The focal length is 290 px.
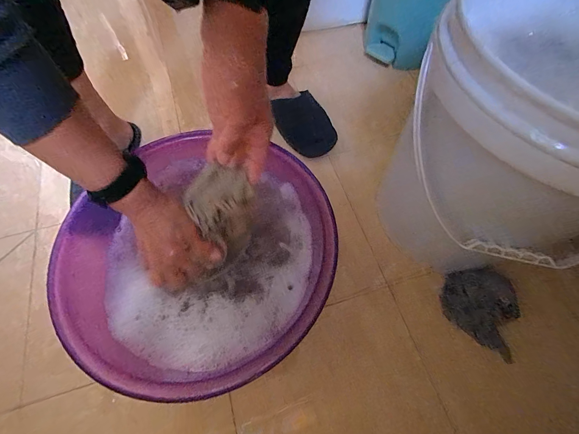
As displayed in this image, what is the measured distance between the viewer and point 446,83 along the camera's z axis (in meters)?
0.277

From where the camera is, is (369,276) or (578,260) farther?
(369,276)

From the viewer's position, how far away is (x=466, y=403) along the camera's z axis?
1.393 feet

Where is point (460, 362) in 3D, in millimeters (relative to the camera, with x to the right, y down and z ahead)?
(265, 225, 446)

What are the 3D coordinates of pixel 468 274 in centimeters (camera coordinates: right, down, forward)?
(29.7, 9.6, 47.7)

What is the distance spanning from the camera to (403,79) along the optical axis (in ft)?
2.313

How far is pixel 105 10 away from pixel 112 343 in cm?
144.1

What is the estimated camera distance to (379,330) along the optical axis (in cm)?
46.7

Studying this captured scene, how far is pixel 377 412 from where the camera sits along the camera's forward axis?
0.418 m

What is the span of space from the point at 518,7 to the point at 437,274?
382mm

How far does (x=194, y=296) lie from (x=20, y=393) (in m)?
0.300

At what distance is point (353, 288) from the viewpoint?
502 mm

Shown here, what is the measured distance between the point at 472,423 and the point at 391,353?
0.450 ft

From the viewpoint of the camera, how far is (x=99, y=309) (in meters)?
0.391

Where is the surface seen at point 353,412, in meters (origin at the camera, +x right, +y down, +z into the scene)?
(0.093, 0.283, 0.418)

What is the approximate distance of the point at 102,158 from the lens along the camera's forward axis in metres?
0.305

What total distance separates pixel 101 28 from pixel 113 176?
134.5 centimetres

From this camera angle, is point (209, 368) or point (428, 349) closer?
point (209, 368)

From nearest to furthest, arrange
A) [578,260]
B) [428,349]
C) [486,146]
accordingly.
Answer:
[486,146], [578,260], [428,349]

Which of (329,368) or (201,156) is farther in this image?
(201,156)

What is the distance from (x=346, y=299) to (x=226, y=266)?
0.210 m

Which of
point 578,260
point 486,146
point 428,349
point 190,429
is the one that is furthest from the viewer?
point 428,349

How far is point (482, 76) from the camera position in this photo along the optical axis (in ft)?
0.806
